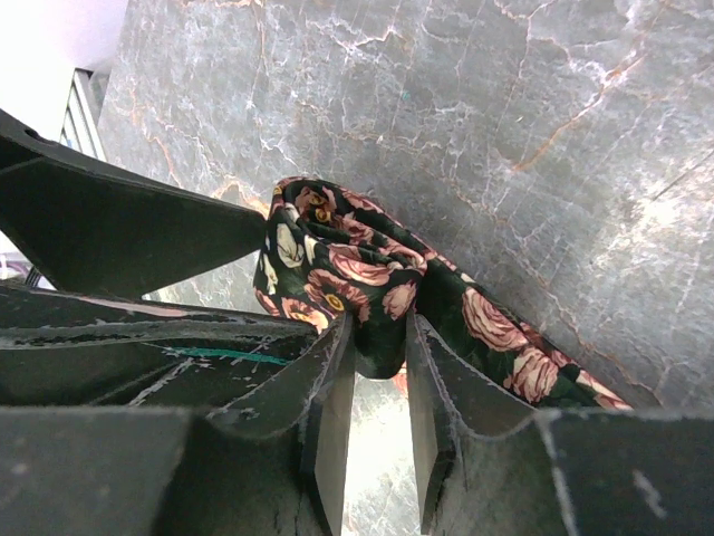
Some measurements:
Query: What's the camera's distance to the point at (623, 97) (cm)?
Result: It's 11.7 cm away.
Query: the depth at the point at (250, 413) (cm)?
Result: Maybe 7.6 cm.
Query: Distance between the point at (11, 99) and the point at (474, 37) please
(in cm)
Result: Roughly 51.1 cm.
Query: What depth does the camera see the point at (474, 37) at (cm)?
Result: Its depth is about 14.9 cm.
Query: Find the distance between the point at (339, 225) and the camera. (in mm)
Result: Somewhere near 170 mm.
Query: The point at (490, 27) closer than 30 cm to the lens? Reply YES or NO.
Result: YES
